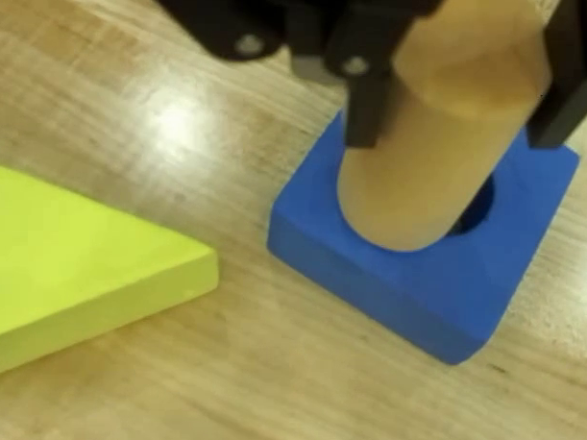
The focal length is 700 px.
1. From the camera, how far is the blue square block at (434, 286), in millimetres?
~205mm
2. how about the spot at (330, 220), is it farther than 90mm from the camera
yes
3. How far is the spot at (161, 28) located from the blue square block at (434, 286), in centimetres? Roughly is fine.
~15cm
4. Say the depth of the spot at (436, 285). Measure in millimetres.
~205mm
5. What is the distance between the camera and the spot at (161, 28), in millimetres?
~271mm
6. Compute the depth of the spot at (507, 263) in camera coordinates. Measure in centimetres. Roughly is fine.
~21cm
